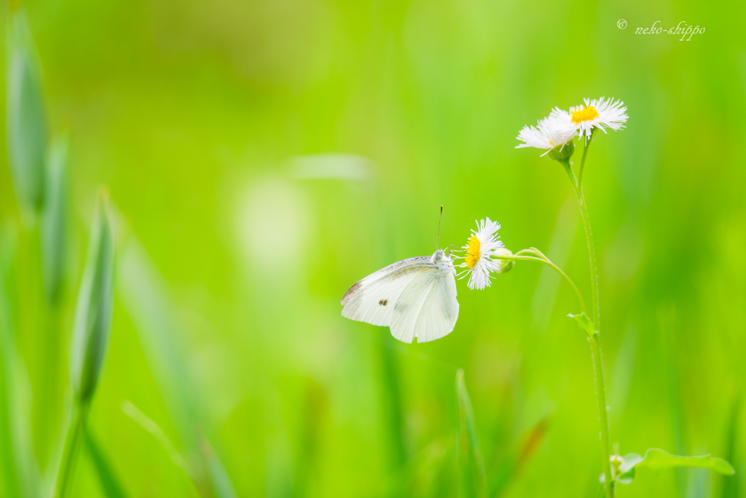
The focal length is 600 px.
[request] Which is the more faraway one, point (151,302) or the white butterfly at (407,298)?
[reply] point (151,302)
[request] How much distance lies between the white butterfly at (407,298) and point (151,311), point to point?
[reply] 3.6 inches
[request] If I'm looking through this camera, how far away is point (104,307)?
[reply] 5.7 inches
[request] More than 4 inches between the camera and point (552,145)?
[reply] yep
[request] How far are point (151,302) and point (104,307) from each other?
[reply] 2.4 inches
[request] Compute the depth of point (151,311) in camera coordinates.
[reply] 7.9 inches
